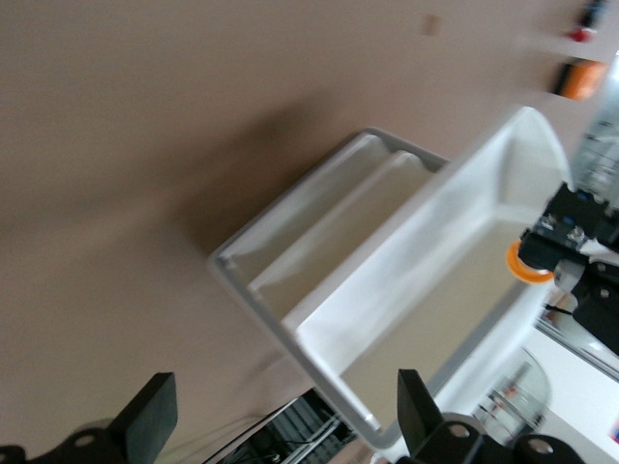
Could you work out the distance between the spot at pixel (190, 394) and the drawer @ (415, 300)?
38.2 centimetres
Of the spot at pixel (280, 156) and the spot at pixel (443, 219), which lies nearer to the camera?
The spot at pixel (443, 219)
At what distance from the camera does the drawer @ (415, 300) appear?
41.4 centimetres
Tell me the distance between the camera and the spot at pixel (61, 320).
36.8 centimetres
